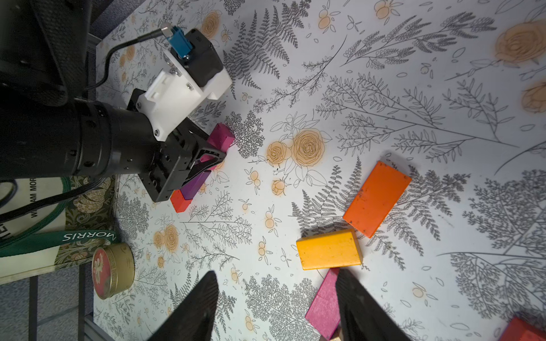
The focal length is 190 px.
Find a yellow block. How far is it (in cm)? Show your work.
Pixel: (327, 250)
Opposite edges: (299, 257), (358, 245)
Size in the image = sqrt((358 - 299)^2 + (257 - 245)^2) = 60 px
Physical size: about 6.1 cm
Distance from the camera = focal length * physical size / size in the image = 190 * 6.1 / 60 = 19.3 cm
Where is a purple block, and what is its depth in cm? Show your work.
Pixel: (190, 193)
Opposite edges: (183, 196), (209, 170)
Size in the image = sqrt((209 - 183)^2 + (196 - 170)^2) = 37 px
Physical size: about 6.0 cm
Distance from the camera = focal length * physical size / size in the image = 190 * 6.0 / 37 = 30.8 cm
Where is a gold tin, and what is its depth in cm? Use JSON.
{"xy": [112, 266], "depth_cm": 37.5}
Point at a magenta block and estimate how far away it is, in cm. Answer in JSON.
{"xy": [323, 317], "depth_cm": 19.1}
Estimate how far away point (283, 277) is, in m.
0.230
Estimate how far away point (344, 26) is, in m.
0.201
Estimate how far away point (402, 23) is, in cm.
17.5
